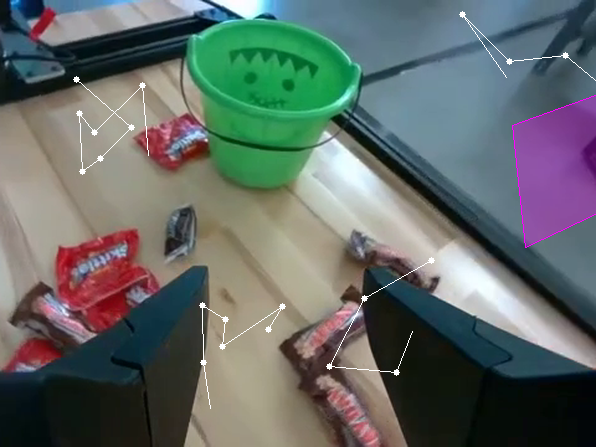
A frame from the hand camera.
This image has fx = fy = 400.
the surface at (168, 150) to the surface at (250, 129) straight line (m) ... 0.14
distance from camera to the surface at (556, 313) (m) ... 0.45
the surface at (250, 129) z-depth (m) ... 0.36
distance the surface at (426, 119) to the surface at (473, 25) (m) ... 1.35
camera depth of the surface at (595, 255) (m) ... 1.79
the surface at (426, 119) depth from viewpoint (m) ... 2.15
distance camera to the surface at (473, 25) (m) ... 2.99
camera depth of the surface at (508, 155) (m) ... 2.10
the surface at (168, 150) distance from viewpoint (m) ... 0.46
